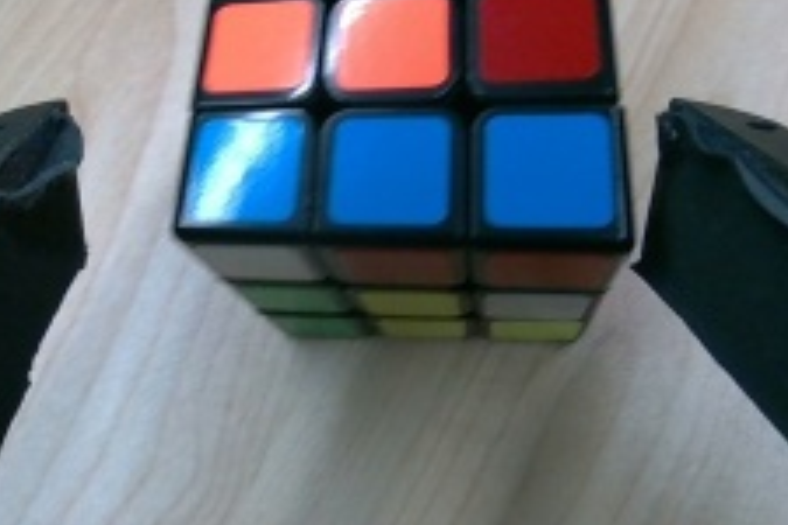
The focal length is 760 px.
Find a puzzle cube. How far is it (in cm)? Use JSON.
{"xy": [408, 194], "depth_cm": 9.2}
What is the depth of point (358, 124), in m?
0.10
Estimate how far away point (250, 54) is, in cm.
10.5
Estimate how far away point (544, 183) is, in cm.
9.0
